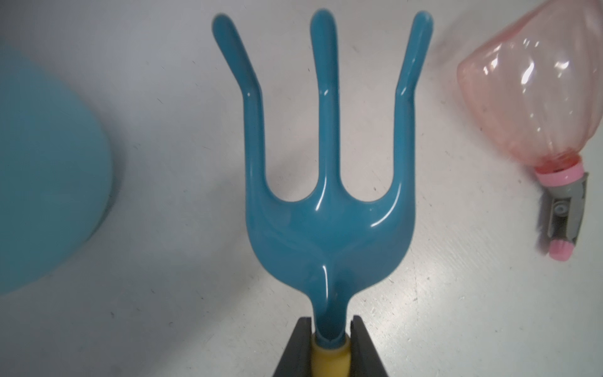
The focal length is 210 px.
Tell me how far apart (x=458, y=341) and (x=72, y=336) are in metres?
0.30

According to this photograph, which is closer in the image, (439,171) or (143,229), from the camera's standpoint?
(143,229)

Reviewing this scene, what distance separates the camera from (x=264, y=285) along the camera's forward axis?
174 millimetres

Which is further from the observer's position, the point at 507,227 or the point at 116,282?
the point at 507,227

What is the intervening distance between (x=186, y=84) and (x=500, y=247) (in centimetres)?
31.1

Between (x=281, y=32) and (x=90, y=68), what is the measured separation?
164mm

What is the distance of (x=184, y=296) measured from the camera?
0.551 feet

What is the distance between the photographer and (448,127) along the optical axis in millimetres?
200

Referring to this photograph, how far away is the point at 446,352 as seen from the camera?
17.6cm

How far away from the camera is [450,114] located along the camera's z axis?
201mm

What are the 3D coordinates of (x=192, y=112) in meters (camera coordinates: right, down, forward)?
(-0.105, -0.069, 0.183)

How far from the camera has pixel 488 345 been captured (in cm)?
17.9

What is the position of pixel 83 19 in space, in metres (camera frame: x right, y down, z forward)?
(-0.198, -0.142, 0.182)

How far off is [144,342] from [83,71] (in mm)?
213

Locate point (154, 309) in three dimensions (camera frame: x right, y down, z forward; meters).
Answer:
(-0.124, 0.083, 0.165)

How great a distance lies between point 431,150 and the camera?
0.647 feet

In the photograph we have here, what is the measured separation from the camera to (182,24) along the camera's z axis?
189 mm

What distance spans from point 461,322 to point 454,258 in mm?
50

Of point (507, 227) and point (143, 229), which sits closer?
point (143, 229)

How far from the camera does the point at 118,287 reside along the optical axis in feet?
0.54

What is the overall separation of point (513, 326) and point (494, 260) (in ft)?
0.18
